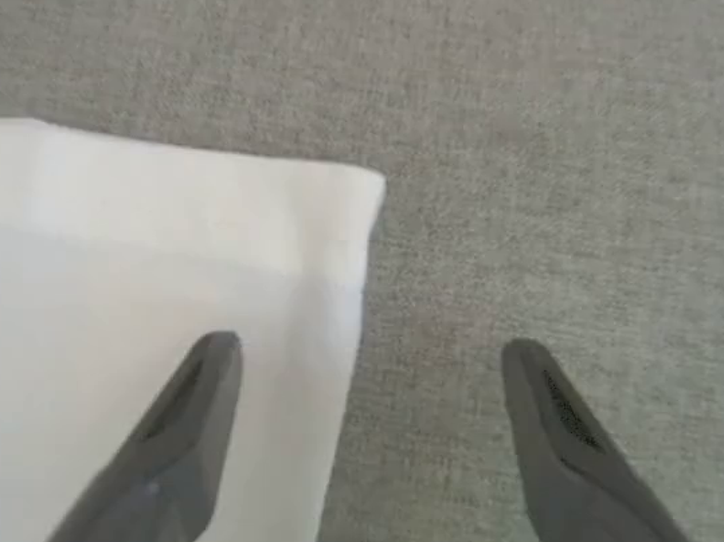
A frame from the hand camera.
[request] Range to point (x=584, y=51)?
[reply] 0.129 metres
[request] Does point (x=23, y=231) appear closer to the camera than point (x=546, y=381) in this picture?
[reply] Nope
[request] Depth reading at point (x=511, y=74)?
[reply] 0.126 metres
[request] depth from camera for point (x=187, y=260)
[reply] 0.117 metres
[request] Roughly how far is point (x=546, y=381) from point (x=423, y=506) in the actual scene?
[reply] 0.033 metres
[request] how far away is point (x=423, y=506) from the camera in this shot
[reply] 0.111 metres
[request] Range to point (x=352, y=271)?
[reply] 0.117 metres
